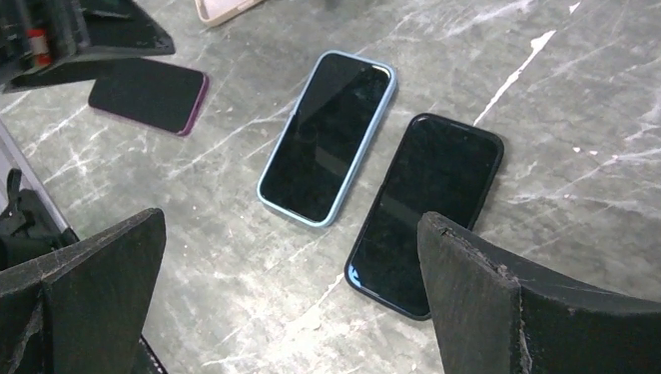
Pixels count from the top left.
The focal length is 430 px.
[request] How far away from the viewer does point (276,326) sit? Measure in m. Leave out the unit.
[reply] 0.363
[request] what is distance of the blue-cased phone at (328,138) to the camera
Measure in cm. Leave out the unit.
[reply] 37.2
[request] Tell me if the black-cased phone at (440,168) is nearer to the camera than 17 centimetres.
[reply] no
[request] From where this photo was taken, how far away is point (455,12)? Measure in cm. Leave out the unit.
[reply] 37.4
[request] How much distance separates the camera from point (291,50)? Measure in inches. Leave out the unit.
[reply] 16.4
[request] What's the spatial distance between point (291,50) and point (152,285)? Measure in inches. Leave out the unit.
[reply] 12.8
